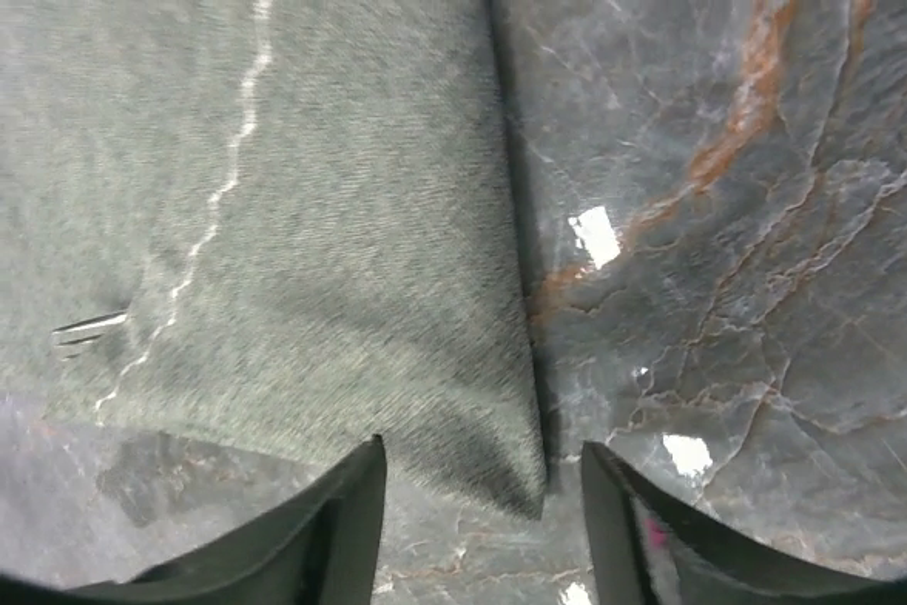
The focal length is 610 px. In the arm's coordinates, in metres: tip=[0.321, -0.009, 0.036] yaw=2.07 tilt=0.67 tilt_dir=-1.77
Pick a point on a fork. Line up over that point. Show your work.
Fork: pixel (87, 326)
Going straight down, the gripper lands at: (521, 420)
Gap right in the picture ≈ -0.211 m
Gap up in the picture ≈ -0.010 m, ignoring height (the point only appears above the landing spot because of the viewpoint)
Picture right, in the arm's axes = (cos(yaw), sin(yaw)) = (cos(2.07), sin(2.07)) = (-0.479, 0.878)
Picture up, in the arm's axes = (-sin(yaw), cos(yaw)) = (-0.878, -0.479)
Move = gap right × picture right + gap up × picture up = -0.211 × (-0.479, 0.878) + (-0.010) × (-0.878, -0.479) = (0.110, -0.180) m
Goal = tip + move = (0.321, -0.009) + (0.110, -0.180) = (0.431, -0.189) m
Distance to move = √(0.110² + (-0.180)²) = 0.211 m
Lined up before the move (within 0.02 m)? 0.211 ≥ 0.02, so no
